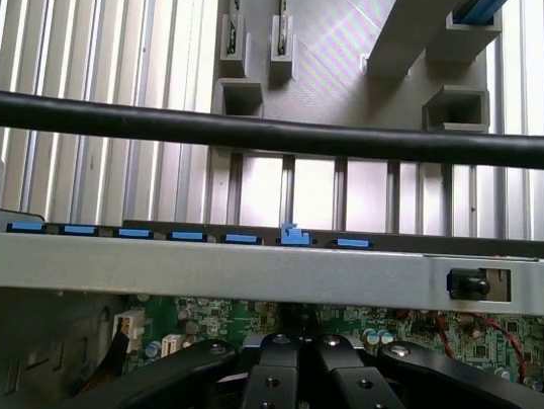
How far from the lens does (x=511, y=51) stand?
313mm

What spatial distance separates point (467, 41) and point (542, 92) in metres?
0.084

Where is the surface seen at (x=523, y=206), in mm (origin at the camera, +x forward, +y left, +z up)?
(297, -188, -1)

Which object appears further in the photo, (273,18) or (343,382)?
(273,18)

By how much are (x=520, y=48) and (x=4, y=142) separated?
41.0 centimetres

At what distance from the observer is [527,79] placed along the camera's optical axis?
12.20 inches

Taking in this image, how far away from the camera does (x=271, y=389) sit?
0.085 metres

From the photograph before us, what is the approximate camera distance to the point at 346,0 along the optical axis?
312 millimetres

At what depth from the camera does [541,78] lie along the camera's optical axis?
0.310m

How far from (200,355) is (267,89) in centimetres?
23.6

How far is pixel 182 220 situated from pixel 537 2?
0.328m

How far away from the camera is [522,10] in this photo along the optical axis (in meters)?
0.317

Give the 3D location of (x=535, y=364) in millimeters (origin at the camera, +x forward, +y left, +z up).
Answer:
(261, -174, -106)

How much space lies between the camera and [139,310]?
270mm

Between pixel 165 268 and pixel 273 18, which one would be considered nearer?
pixel 165 268

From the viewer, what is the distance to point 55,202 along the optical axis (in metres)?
0.296
